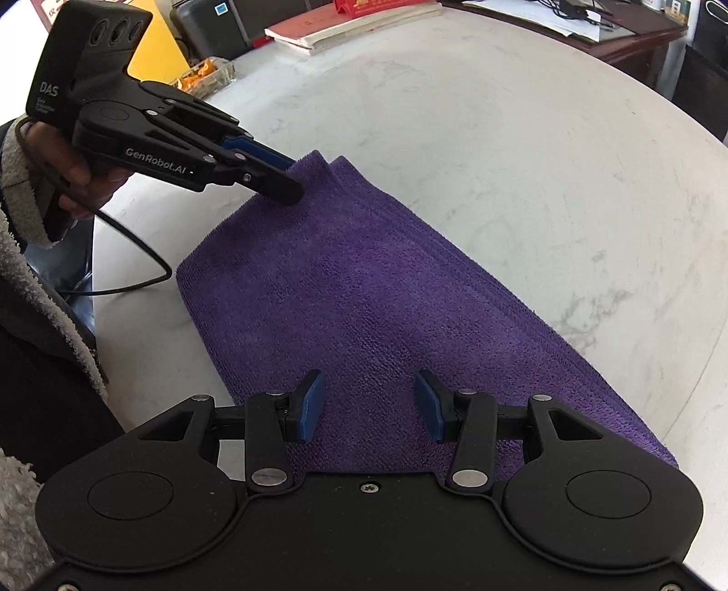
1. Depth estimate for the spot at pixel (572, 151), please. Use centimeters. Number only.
23.1
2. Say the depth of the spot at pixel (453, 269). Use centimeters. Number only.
19.6
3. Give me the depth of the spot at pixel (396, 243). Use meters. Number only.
0.212
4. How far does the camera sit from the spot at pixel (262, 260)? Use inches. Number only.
8.9
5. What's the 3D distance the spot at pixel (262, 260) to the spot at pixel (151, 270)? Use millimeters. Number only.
126
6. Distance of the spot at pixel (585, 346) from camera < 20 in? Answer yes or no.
yes
